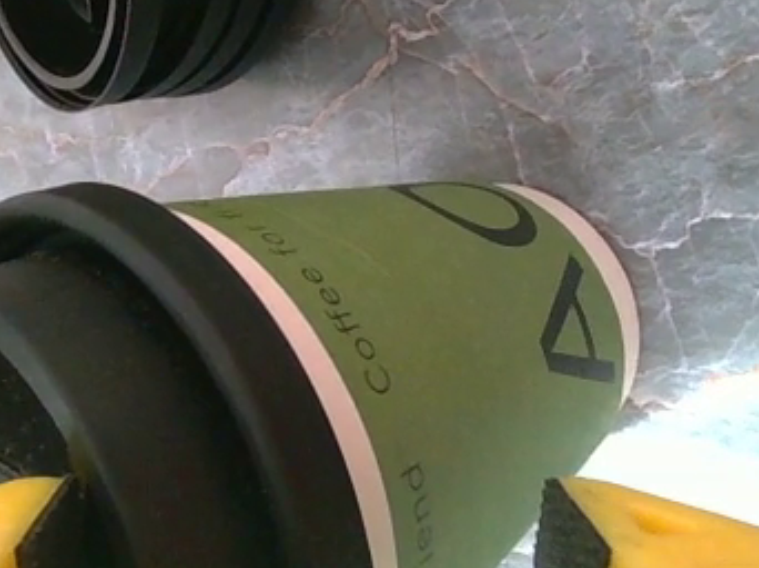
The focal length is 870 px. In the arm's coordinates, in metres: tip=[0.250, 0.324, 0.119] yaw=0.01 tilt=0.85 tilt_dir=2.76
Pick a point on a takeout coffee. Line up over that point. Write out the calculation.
Takeout coffee: pixel (458, 356)
Going straight down, the gripper lands at: (314, 518)
Gap right in the picture ≈ -0.005 m (as if seen from straight overhead; perspective puts the point's pixel right of the landing spot)
Gap up in the picture ≈ 0.009 m
Picture right, in the arm's axes = (cos(yaw), sin(yaw)) = (cos(0.01), sin(0.01)) = (1.000, 0.010)
Picture up, in the arm's axes = (-sin(yaw), cos(yaw)) = (-0.010, 1.000)
Move = gap right × picture right + gap up × picture up = -0.005 × (1.000, 0.010) + 0.009 × (-0.010, 1.000) = (-0.005, 0.009) m
Goal = tip + move = (0.250, 0.324) + (-0.005, 0.009) = (0.245, 0.333) m
Distance to move = √((-0.005)² + 0.009²) = 0.010 m
Already lined up (within 0.02 m)? 0.010 < 0.02, so yes
